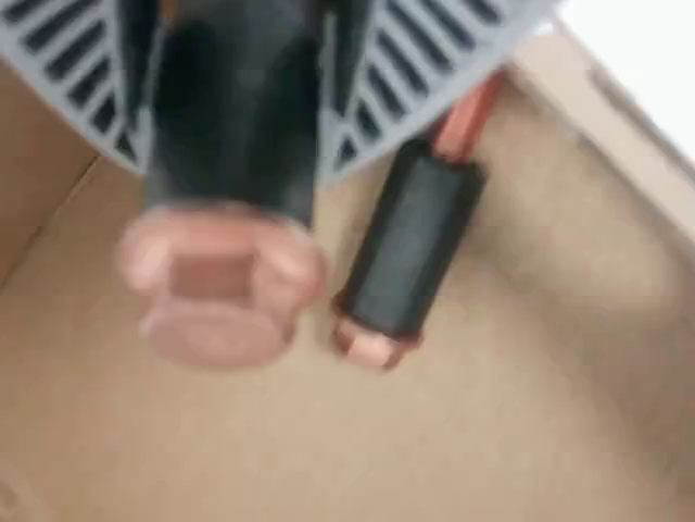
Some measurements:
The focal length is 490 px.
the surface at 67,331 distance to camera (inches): 5.9
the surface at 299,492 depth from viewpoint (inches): 5.8
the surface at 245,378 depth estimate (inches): 6.1
